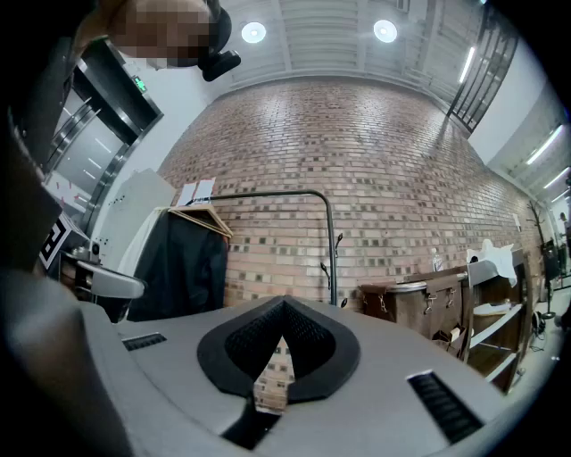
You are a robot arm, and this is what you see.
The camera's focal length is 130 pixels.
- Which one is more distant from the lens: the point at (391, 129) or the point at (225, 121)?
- the point at (225, 121)
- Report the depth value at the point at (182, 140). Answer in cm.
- ~186.9 centimeters
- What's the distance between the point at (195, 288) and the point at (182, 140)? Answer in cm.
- ~269.9 centimeters
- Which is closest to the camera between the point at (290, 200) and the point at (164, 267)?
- the point at (164, 267)
